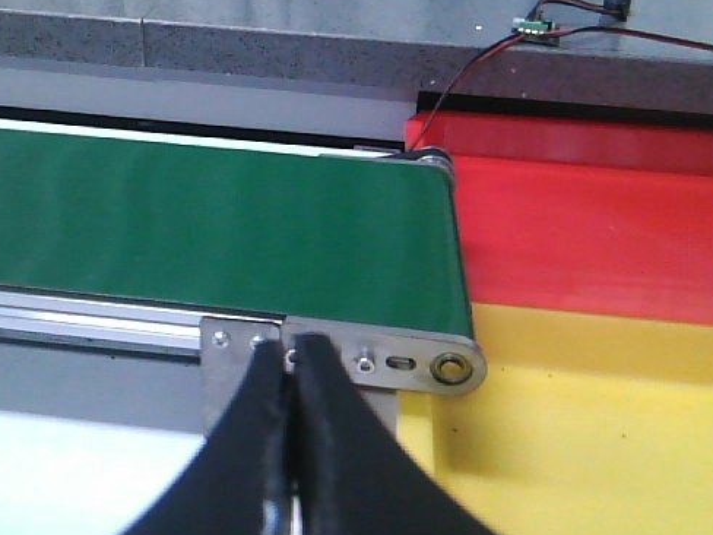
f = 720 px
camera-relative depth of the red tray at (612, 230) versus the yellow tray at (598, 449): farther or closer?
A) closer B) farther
B
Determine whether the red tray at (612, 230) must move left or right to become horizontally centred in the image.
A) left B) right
A
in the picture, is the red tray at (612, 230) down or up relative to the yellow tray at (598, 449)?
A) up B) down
A
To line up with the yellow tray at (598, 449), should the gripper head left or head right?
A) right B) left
A
